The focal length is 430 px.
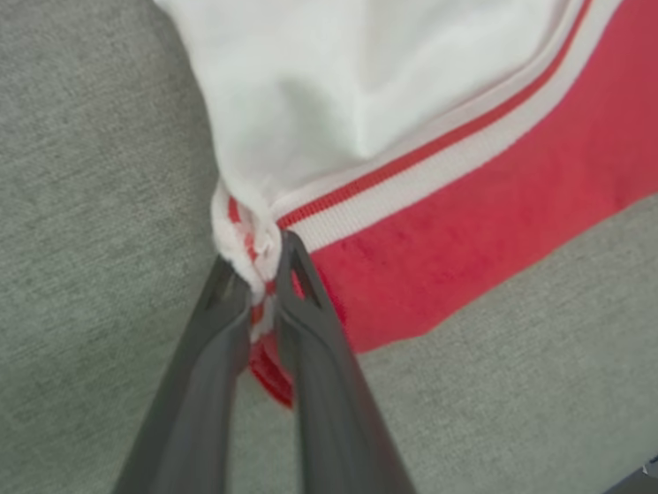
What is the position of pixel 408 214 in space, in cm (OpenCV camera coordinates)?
(2.0, -0.9, 11.5)

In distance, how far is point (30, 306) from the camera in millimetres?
93

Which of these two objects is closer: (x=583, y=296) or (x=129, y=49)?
(x=129, y=49)

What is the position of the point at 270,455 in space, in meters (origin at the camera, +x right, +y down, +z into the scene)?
(-0.016, 0.058, 0.123)

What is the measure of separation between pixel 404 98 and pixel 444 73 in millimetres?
12

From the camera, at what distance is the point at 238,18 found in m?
0.09

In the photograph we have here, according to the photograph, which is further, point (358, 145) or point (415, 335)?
point (415, 335)

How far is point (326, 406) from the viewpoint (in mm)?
67

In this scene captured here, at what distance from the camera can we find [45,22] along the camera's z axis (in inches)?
3.29

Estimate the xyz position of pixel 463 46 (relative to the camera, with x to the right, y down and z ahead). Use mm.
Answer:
(32, -48, 106)

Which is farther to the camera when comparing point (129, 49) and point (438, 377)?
point (438, 377)

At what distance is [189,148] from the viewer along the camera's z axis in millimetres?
99

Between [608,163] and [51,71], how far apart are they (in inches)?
5.81

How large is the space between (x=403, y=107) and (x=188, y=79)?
51 mm

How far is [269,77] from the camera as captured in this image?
0.299 feet

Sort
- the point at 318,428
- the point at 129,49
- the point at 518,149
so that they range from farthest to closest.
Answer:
the point at 518,149 → the point at 129,49 → the point at 318,428

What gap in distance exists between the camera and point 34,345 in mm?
95

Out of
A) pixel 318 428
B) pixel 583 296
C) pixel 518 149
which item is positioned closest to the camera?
pixel 318 428

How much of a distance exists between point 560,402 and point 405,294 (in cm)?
7.5

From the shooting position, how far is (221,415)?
0.06 metres

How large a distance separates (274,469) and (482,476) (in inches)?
2.82

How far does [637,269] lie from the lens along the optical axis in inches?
6.09

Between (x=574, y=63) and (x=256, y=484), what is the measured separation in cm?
14.3
